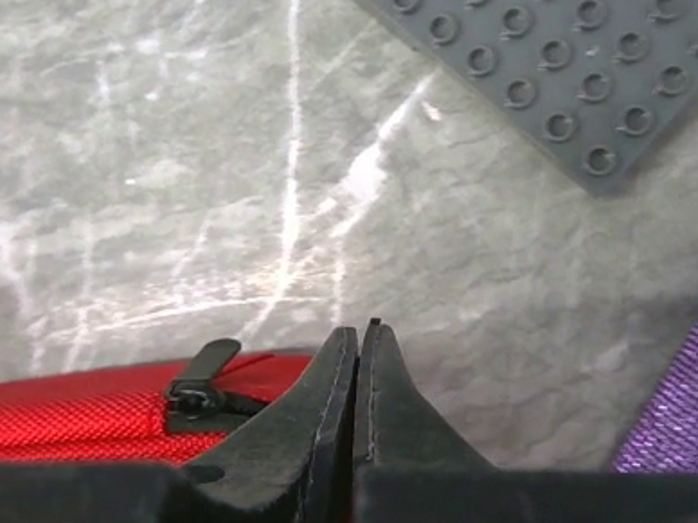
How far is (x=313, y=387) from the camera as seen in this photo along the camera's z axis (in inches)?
4.22

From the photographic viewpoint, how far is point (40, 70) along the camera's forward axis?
27.6cm

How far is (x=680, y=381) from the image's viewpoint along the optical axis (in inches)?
7.88

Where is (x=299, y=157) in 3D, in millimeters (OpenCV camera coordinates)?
(-17, -37, 253)

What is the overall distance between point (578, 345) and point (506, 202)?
0.176 ft

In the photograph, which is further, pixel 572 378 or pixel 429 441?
pixel 572 378

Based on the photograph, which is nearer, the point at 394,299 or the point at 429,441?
the point at 429,441

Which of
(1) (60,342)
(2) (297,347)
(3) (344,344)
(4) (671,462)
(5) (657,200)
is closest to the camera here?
(3) (344,344)

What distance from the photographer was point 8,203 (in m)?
0.279

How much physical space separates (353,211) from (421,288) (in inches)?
1.42

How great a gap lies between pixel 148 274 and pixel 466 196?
120 millimetres

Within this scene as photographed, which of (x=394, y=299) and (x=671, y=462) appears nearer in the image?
(x=671, y=462)

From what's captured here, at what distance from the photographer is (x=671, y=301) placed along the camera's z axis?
0.225m

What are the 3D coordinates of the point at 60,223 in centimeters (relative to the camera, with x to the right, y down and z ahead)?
(-10.9, -1.4, 27.4)

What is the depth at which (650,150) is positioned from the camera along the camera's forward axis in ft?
0.745

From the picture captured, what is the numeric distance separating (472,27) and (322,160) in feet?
0.226

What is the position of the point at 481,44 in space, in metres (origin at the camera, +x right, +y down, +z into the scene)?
(0.042, -0.068, 0.219)

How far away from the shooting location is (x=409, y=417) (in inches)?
3.67

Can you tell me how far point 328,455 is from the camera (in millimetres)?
82

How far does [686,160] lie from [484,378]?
0.321 feet

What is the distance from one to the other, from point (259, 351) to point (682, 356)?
0.459ft

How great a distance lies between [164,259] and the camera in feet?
0.867

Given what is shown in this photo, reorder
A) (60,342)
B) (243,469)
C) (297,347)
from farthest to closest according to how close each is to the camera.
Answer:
(60,342) > (297,347) > (243,469)
